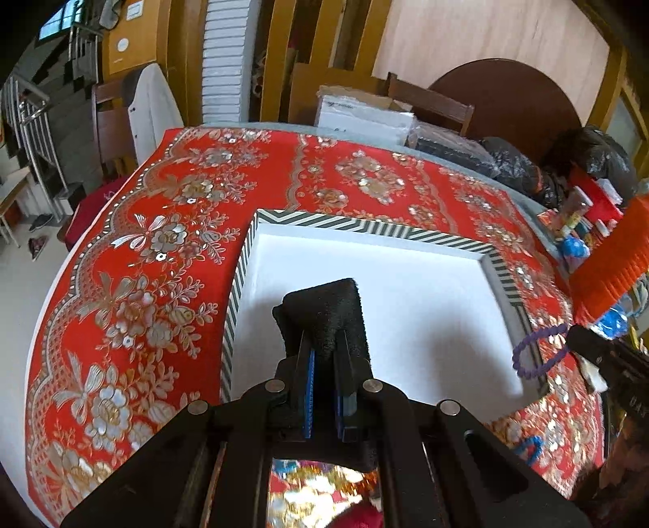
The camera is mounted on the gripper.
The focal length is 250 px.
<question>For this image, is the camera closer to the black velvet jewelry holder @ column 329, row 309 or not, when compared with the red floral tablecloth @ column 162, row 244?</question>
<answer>yes</answer>
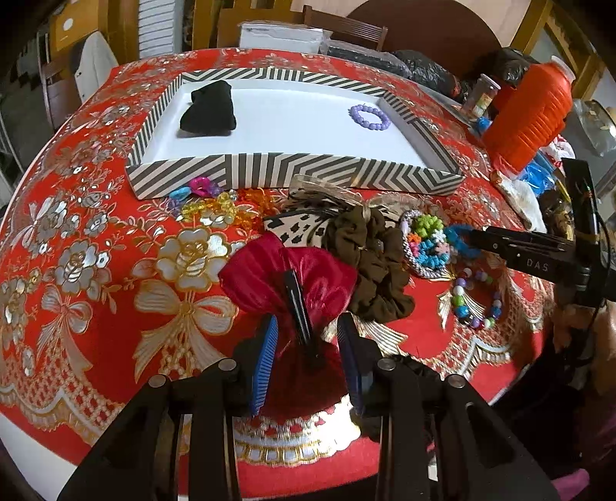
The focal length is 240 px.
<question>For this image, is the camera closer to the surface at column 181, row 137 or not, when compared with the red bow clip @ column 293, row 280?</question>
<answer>no</answer>
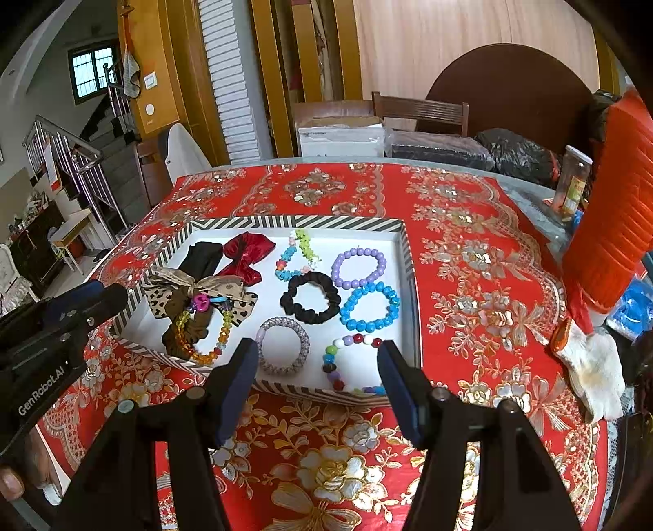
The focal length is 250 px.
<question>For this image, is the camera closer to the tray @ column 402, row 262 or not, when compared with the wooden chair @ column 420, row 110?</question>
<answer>yes</answer>
